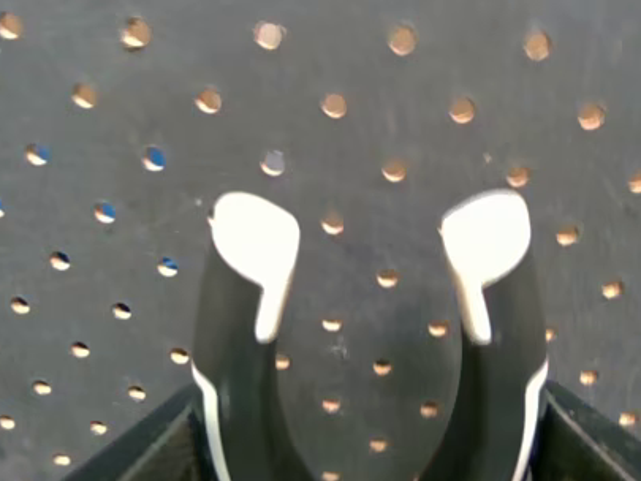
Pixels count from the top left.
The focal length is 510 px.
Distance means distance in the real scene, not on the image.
distance from point (45, 299) to point (10, 109) is roughly 46 millimeters
In this image, the depth of point (45, 299) is roughly 131 millimeters.
The direct distance between point (380, 8) and point (51, 84) works out to 69 millimeters.
Point (170, 3) appears at a camera distance of 99 millimeters.
